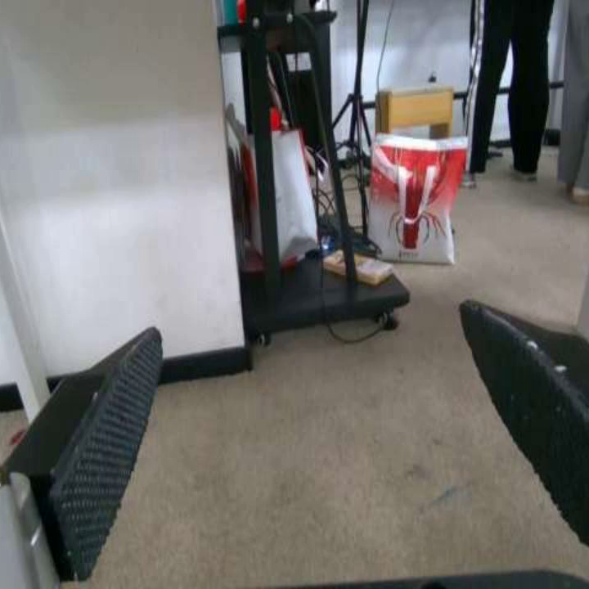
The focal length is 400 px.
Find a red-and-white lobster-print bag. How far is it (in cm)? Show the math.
Location: (415, 173)
Endpoints: (369, 195), (454, 201)
Apparent size = √((454 - 369)² + (201 - 195)²) = 85 px
Physical size ≈ 26.8 cm
Depth = focal length · physical size / apparent size = 400 · 26.8 / 85 = 126.1 cm
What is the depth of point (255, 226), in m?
1.112
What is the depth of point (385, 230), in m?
1.368
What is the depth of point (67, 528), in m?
0.075
